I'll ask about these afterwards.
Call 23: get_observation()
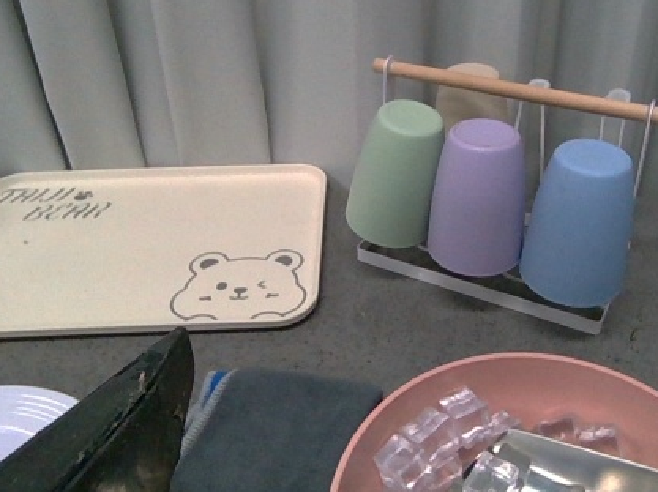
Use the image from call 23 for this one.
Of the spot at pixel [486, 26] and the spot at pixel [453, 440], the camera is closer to the spot at pixel [453, 440].
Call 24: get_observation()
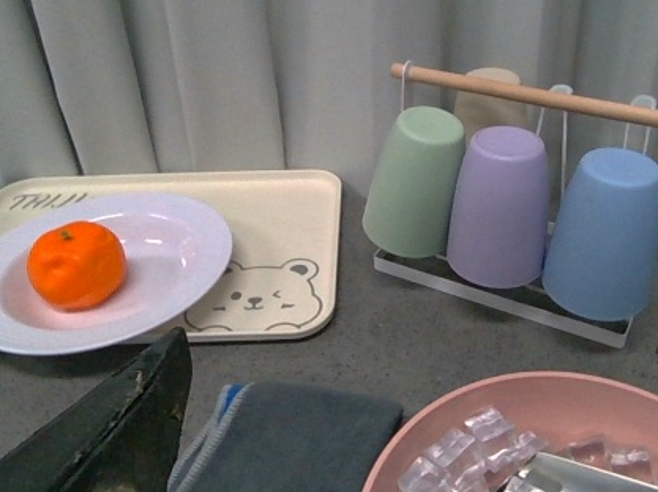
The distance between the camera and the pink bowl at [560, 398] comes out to 31.9 centimetres.
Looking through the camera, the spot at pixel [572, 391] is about 31.6 centimetres away.
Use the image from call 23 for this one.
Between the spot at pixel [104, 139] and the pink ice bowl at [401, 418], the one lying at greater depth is the spot at pixel [104, 139].
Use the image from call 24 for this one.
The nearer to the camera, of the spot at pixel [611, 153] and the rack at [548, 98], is the spot at pixel [611, 153].
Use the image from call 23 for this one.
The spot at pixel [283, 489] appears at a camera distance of 38.2 centimetres.
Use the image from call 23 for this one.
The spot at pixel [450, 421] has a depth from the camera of 32.6 centimetres.
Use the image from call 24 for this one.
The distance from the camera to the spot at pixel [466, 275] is 46.7 centimetres.
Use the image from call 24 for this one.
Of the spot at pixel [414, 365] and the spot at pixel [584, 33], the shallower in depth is the spot at pixel [414, 365].
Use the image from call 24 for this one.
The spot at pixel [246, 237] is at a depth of 62.4 centimetres.
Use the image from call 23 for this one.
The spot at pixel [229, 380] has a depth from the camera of 45.0 centimetres.
